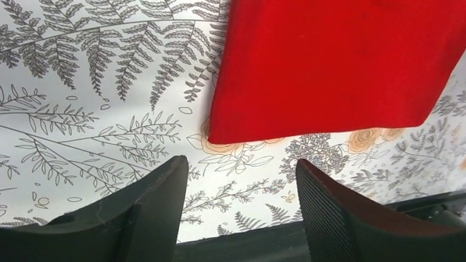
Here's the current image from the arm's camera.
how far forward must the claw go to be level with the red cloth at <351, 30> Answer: 93 millimeters.
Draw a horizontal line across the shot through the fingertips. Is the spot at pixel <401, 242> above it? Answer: No.
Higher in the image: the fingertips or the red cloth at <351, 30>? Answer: The red cloth at <351, 30>.
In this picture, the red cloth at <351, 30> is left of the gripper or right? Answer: Right.
